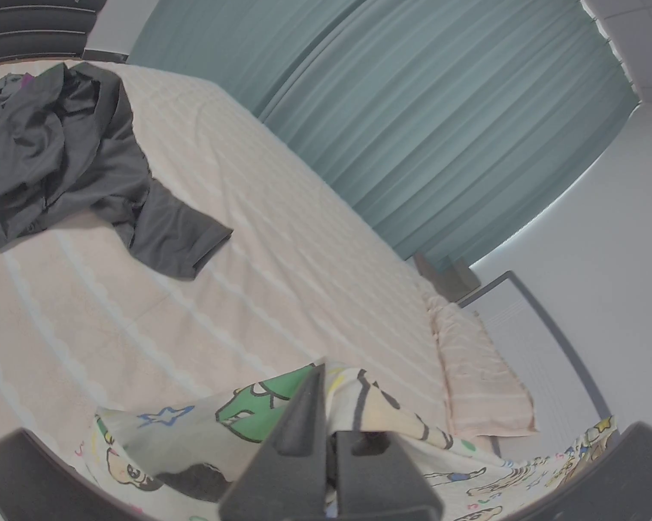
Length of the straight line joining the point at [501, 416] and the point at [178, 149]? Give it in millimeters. 1185 millimetres
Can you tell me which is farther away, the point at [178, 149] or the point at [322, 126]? the point at [322, 126]
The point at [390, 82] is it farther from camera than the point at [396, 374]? yes
